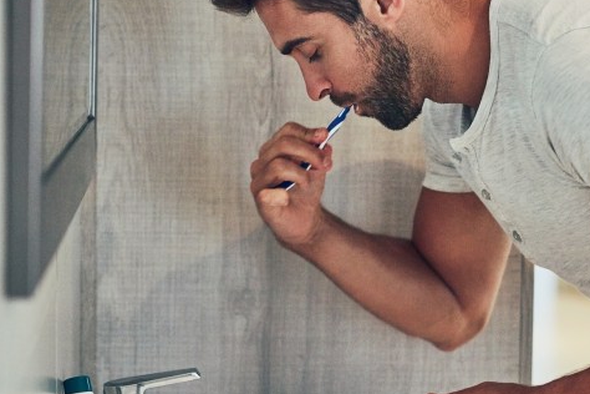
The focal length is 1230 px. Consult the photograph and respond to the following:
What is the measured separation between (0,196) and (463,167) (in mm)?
799

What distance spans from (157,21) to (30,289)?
0.89m

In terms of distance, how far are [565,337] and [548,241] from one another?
504cm

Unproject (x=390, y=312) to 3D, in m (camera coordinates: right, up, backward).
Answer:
(0.12, -0.15, -1.57)

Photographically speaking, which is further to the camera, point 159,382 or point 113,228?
point 113,228

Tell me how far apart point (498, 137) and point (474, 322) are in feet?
1.21

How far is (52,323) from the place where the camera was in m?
1.12

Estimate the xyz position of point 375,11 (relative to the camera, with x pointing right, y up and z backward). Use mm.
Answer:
(87, 200, -1330)

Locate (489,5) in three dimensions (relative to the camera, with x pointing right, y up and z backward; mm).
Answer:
(208, 204, -1312)

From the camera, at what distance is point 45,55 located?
781 millimetres

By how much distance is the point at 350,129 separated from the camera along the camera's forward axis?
162cm

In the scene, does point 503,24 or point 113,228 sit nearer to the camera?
point 503,24

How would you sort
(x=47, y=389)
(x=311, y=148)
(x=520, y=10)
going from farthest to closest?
(x=311, y=148) → (x=520, y=10) → (x=47, y=389)

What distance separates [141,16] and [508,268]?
59cm

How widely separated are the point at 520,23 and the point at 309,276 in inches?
20.9

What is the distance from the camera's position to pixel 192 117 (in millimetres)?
1602

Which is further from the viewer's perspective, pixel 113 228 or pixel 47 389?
pixel 113 228

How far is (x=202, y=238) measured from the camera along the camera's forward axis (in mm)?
1621

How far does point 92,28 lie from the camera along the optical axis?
1.35 meters

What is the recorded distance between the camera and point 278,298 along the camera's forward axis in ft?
5.37

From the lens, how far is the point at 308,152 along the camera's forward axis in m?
1.48

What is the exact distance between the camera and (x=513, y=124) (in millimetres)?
1283

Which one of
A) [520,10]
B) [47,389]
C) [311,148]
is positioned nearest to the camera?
[47,389]
